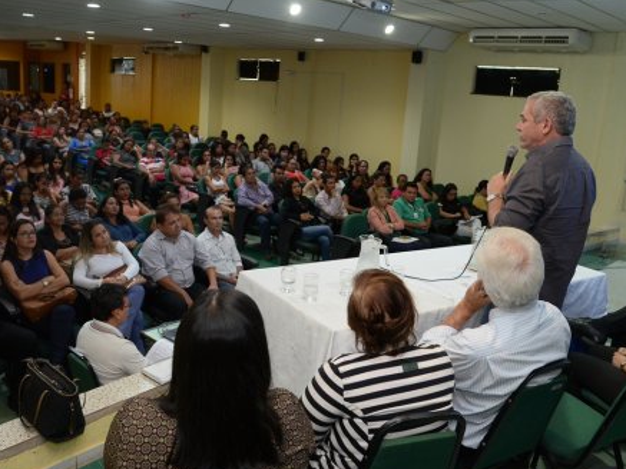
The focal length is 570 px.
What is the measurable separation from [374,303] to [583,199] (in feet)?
3.99

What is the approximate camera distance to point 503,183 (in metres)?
2.52

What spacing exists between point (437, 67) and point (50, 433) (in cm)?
938

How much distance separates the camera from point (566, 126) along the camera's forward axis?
2287mm

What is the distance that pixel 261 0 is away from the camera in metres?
6.87

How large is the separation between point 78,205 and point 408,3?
14.8ft

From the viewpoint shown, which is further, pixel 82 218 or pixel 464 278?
pixel 82 218

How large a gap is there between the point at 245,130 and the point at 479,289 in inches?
497

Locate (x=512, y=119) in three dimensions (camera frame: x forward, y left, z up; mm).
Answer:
(9453, -3295, 1911)

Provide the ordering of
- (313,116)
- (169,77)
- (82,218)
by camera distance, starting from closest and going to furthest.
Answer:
(82,218) < (313,116) < (169,77)

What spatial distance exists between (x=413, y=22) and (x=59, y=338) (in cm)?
711

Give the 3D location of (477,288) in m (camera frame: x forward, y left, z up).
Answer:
(2.18, -0.63, -0.20)

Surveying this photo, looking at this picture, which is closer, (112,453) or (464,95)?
(112,453)

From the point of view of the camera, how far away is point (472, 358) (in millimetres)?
1877

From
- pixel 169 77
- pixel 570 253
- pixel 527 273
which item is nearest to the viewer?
pixel 527 273

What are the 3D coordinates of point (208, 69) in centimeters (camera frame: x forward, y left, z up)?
(1438, 264, 418)

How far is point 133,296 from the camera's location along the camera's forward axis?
4.08 meters

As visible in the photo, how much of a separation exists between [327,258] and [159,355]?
3.63 metres

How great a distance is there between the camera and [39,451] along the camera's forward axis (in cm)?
226

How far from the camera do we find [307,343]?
235 cm

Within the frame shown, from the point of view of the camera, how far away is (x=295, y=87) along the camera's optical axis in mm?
12871

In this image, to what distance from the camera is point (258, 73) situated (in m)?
13.8
